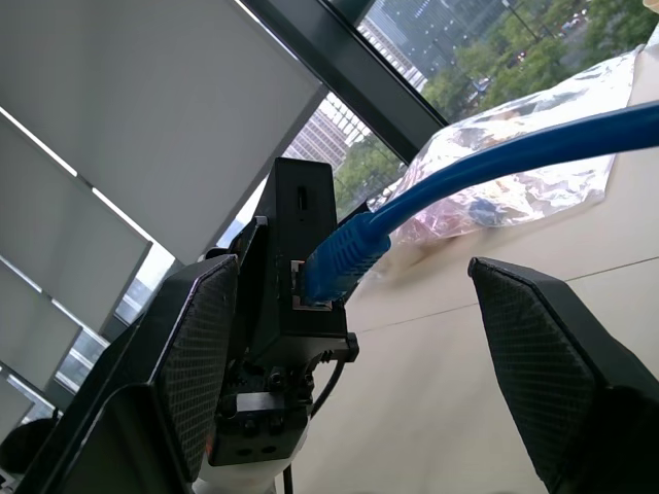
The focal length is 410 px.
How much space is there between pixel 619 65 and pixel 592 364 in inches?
19.02

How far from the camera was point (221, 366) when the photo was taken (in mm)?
89

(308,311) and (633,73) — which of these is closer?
(308,311)

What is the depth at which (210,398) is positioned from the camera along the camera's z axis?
79 mm

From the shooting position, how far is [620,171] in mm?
329

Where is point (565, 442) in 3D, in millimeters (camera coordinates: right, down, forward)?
(39, 32, 66)

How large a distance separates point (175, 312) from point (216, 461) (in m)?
0.124

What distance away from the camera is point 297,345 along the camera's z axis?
13.3cm

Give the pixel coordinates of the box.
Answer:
(300, 248)

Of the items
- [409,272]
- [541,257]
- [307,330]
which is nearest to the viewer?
[307,330]

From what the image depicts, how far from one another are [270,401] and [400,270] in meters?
0.413

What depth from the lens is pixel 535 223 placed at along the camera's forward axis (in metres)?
0.377

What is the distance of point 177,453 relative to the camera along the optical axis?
0.064m

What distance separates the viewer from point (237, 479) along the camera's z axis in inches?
7.10

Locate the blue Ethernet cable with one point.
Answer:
(494, 154)

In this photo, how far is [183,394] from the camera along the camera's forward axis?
66mm

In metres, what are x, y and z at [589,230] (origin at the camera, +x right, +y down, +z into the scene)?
(0.208, -0.013, 0.316)

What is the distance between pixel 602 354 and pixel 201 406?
6.7cm

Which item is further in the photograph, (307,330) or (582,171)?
(582,171)
